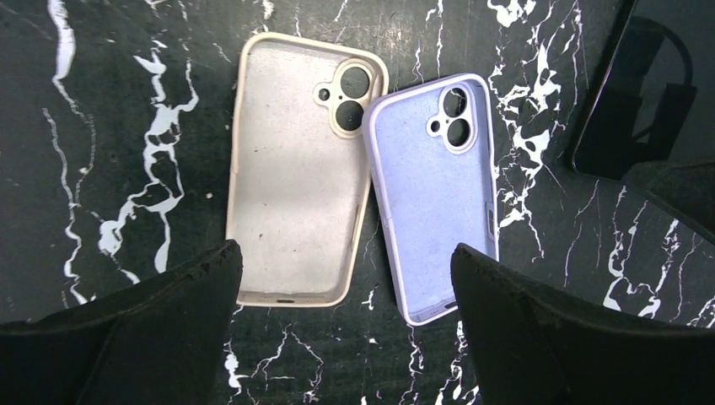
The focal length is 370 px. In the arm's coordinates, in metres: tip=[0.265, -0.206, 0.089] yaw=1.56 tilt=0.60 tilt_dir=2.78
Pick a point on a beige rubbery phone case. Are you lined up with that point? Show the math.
Beige rubbery phone case: pixel (298, 189)
Where the gripper would land if lowered vertically: (319, 200)
Error right in the picture ~ -0.012 m
Error up in the picture ~ 0.008 m
Picture right, in the arm's axes = (cos(yaw), sin(yaw)) = (cos(1.56), sin(1.56)) = (0.011, 1.000)
Picture up, in the arm's axes = (-sin(yaw), cos(yaw)) = (-1.000, 0.011)
Move = error right * picture right + error up * picture up = -0.012 * (0.011, 1.000) + 0.008 * (-1.000, 0.011) = (-0.008, -0.012) m
Goal = tip + move = (0.265, -0.206) + (-0.008, -0.012) = (0.257, -0.218) m
Distance to move = sqrt((-0.008)**2 + (-0.012)**2) = 0.014 m
Lined up (within 0.02 m)? 0.014 < 0.02, so yes
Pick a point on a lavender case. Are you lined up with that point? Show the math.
Lavender case: pixel (432, 179)
Where the gripper would land if lowered vertically: (319, 200)
Error right in the picture ~ 0.066 m
Error up in the picture ~ 0.012 m
Picture right, in the arm's axes = (cos(yaw), sin(yaw)) = (cos(1.56), sin(1.56)) = (0.011, 1.000)
Picture up, in the arm's axes = (-sin(yaw), cos(yaw)) = (-1.000, 0.011)
Move = error right * picture right + error up * picture up = 0.066 * (0.011, 1.000) + 0.012 * (-1.000, 0.011) = (-0.011, 0.066) m
Goal = tip + move = (0.265, -0.206) + (-0.011, 0.066) = (0.254, -0.140) m
Distance to move = sqrt((-0.011)**2 + 0.066**2) = 0.067 m
Lined up (within 0.02 m)? 0.067 >= 0.02, so no
